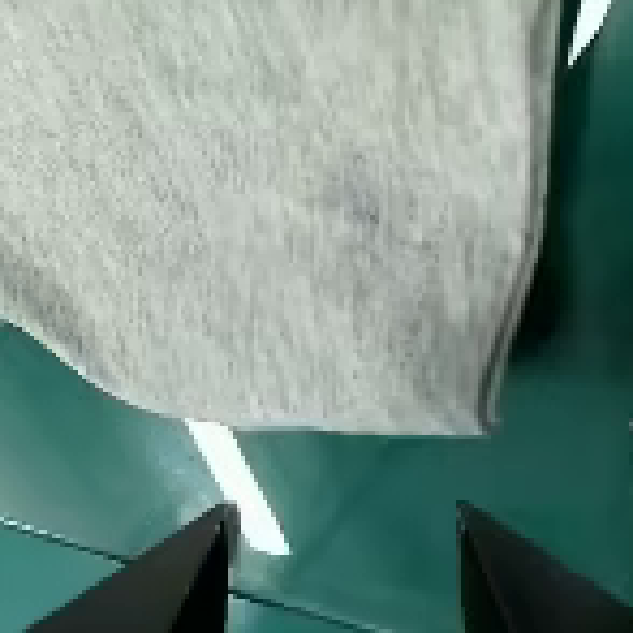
checking depth order, point (226, 243) or point (135, 462) nearer the camera?
Answer:
point (226, 243)
Estimate the distance between the camera and point (617, 290).
Answer:
16.4 cm
Any idea how far point (122, 579) is from point (587, 19)?
Answer:
10.0 cm
How far off is point (2, 178) from whoever took this picture?
Answer:
22.0 cm
In this picture, how far from the camera is point (587, 19)?
Answer:
14.1 cm
i need the depth for point (122, 579)
Answer:
13.2 cm
Please determine how far apart point (135, 462) and point (617, 290) are.
Answer:
15.6 cm
What's the distance to point (394, 424) from the camera position?
Answer:
20.5 cm
